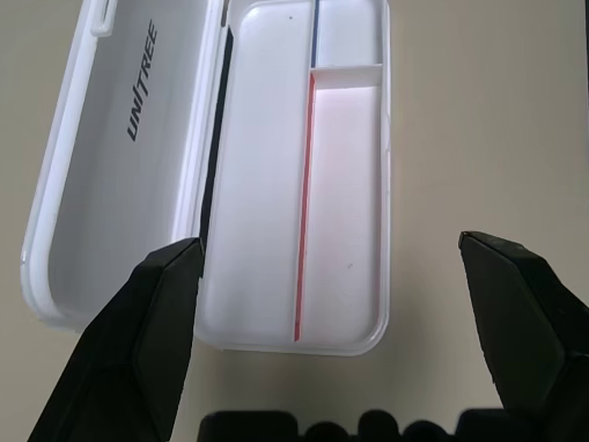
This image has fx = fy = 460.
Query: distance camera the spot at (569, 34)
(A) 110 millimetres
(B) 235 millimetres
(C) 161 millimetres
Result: B
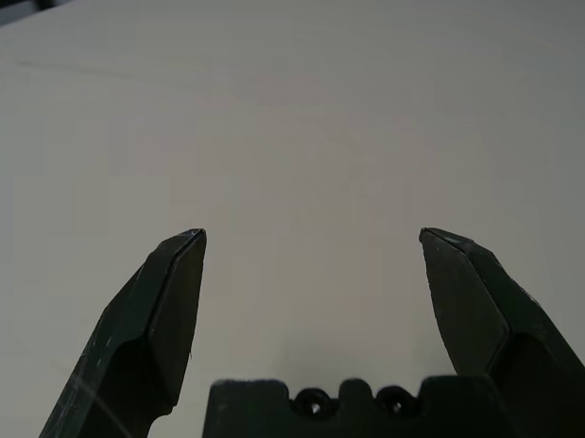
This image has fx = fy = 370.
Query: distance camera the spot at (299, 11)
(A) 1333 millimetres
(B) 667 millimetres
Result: B
